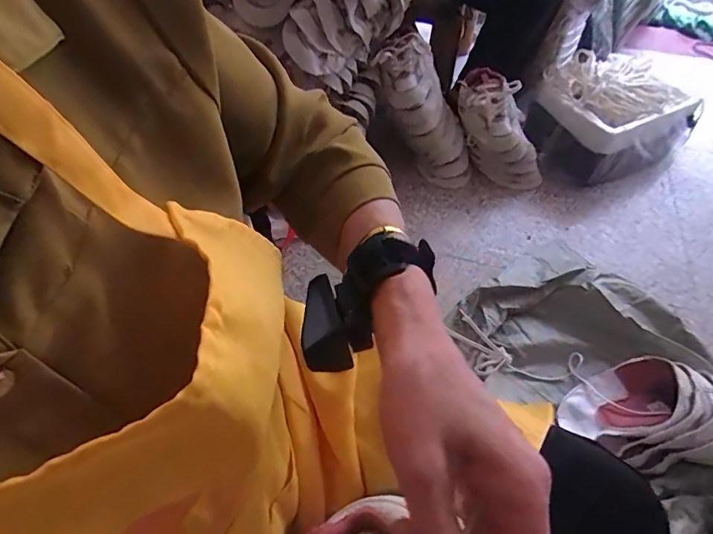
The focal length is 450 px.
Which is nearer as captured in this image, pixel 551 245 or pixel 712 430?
pixel 712 430

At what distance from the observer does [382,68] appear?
913 millimetres

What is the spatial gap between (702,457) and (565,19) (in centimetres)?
83.0

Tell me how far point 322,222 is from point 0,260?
0.606 ft

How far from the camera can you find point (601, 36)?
3.630ft

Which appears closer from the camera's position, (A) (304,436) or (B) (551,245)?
(A) (304,436)

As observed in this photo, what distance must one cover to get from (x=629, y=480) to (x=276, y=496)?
0.764ft

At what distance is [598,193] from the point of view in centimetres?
91.7

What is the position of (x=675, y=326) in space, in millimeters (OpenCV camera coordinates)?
(522, 97, 730)

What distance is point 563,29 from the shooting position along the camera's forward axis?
0.93 m

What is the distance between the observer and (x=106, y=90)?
200 millimetres

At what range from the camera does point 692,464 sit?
60.1cm

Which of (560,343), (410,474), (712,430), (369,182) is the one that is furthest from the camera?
(560,343)

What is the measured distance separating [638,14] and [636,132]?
437 millimetres

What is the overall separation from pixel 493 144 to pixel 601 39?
0.49 metres

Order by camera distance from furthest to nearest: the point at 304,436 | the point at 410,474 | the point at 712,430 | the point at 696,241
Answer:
the point at 696,241
the point at 712,430
the point at 304,436
the point at 410,474

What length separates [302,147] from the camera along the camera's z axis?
30.8 centimetres

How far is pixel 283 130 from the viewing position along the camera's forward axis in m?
0.30

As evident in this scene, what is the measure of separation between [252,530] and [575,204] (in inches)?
35.46

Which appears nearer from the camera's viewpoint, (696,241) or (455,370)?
(455,370)

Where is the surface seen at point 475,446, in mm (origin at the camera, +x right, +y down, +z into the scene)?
(47, 71, 176)

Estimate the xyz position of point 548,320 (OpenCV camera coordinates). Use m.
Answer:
(0.331, 0.091, 0.767)

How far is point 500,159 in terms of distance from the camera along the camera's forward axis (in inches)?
38.21
